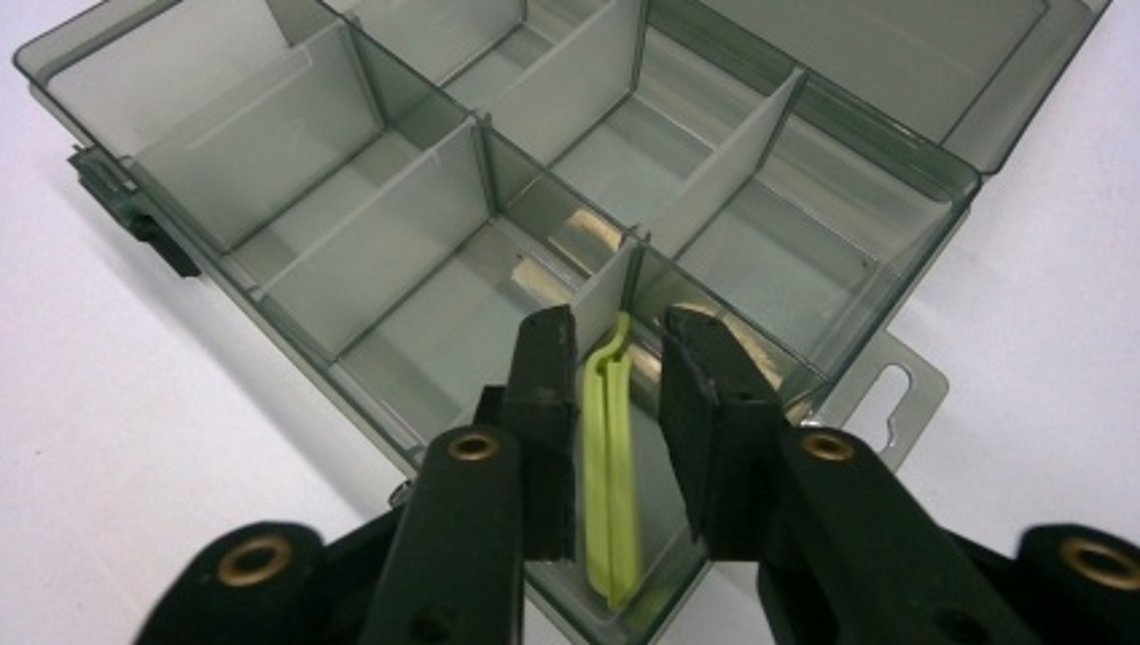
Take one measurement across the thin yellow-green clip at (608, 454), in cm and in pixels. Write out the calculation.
True size ≈ 5.9 cm
Endpoints: (604, 348), (615, 609)
Apparent size = √((615 − 604)² + (609 − 348)²) = 261 px
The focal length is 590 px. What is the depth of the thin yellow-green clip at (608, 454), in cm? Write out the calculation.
Depth = focal length × true size / apparent size = 590 × 5.9 / 261 = 13.3 cm
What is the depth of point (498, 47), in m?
0.197
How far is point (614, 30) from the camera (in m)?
0.156
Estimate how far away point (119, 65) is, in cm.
15.7
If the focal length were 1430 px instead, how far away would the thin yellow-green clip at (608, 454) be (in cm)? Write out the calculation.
Depth = focal length × true size / apparent size = 1430 × 5.9 / 261 = 32.3 cm
